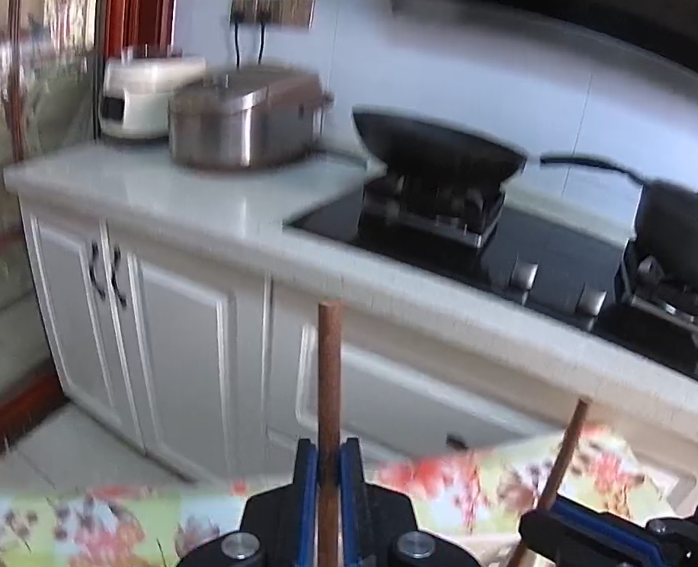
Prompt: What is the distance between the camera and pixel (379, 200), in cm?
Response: The depth is 78.2 centimetres.

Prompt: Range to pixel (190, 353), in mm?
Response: About 829 millimetres from the camera.

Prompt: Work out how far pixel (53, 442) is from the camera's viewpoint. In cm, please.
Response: Approximately 116.4 centimetres.

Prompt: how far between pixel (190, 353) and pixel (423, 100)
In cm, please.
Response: Approximately 75.1 centimetres.

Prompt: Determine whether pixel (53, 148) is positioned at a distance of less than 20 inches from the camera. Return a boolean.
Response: false

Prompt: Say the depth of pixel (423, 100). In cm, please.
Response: It's roughly 103.1 centimetres from the lens.

